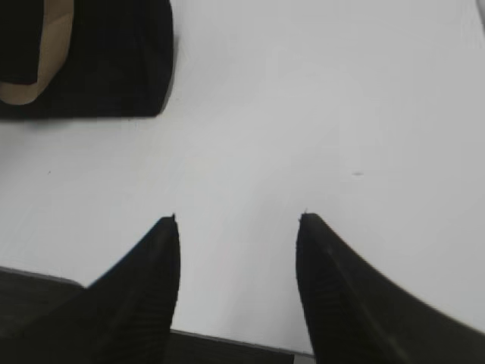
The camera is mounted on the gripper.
In the gripper frame, the bag at (99, 61)'s up/down displacement from the approach line is 17 mm up.
Ignoring sideways offset, the bag at (99, 61) is ahead of the fingertips along the approach axis by 274 mm.
The arm's lateral step to align the jaws with the bag at (99, 61) is 130 mm to the left.
